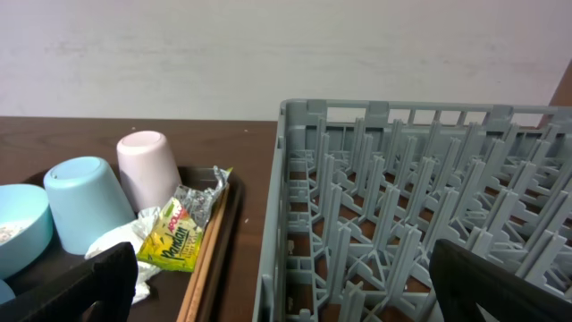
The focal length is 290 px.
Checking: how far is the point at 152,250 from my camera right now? 28.5 centimeters
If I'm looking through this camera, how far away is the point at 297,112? 44.3 centimeters
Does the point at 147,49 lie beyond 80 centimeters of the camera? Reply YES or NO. NO
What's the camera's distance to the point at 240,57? 55.3 centimeters
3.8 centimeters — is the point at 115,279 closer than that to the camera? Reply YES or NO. NO
